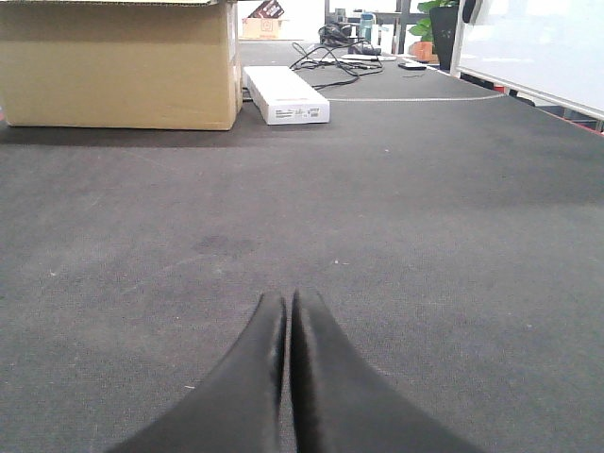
Give me the difference in range between the flat white box seen at (286, 93) and the surface at (48, 348), the first being farther.
(1) 121.1 cm (2) 199.3 cm (3) 73.6 cm (4) 327.9 cm
=> (3) 73.6 cm
Give me the difference in range between the cardboard box seen at (117, 67) and the surface at (142, 252), the first being farther.
(1) 70.7 cm (2) 123.4 cm (3) 40.5 cm
=> (3) 40.5 cm
Give me the difference in range between the surface at (15, 112) and the surface at (540, 343), the first being farther.
(1) 37.9 cm (2) 56.6 cm
=> (2) 56.6 cm
